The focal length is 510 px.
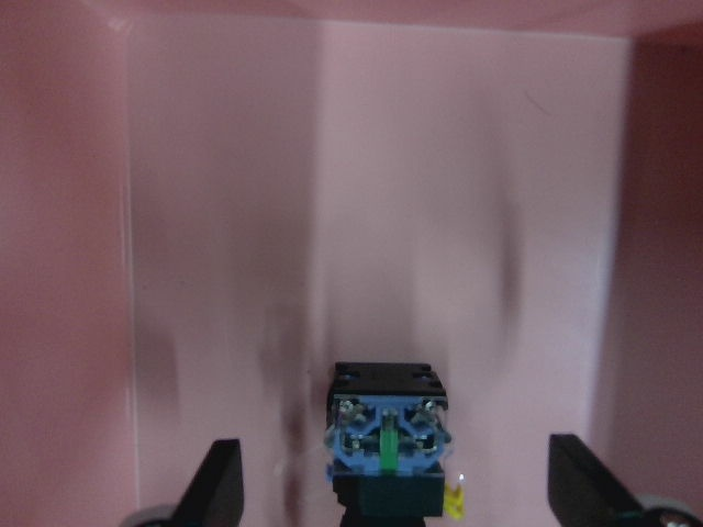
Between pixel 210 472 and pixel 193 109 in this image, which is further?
pixel 193 109

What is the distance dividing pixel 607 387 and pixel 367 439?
90mm

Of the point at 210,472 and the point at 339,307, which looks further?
the point at 339,307

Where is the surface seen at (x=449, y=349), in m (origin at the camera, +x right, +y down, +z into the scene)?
(0.033, 0.029, 0.172)

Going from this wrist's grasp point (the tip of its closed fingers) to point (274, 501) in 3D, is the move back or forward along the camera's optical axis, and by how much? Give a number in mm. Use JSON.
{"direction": "forward", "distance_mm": 19}

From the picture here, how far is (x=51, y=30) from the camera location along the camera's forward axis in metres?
0.12

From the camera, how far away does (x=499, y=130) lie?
161 mm

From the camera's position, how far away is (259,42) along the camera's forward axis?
0.15 m

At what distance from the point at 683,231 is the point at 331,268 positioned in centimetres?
11.8

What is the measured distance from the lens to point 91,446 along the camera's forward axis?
5.89 inches

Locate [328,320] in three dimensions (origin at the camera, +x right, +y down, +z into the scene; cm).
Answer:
(-0.8, 1.8, 16.9)

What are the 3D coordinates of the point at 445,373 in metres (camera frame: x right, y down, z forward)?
(0.031, 0.037, 0.174)

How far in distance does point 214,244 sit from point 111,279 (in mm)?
33

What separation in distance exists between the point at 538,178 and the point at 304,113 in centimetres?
7.7

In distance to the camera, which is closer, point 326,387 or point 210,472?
point 210,472

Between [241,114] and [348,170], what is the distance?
0.04 meters

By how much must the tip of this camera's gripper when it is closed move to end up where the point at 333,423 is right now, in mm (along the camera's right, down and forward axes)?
(-18, -12, -13)

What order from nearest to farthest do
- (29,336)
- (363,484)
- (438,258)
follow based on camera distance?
(29,336) → (363,484) → (438,258)

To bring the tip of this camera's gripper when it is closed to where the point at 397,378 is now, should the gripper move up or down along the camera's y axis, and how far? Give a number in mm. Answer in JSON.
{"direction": "up", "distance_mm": 23}

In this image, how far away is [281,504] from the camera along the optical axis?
0.589 ft

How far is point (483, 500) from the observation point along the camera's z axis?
182mm

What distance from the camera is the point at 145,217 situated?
6.39 inches

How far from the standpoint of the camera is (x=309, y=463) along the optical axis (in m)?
0.18

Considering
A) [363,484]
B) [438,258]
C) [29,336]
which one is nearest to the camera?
[29,336]

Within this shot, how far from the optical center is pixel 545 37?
6.20 inches

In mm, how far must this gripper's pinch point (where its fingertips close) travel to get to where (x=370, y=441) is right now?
17

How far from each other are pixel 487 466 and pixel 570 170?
10.5 cm
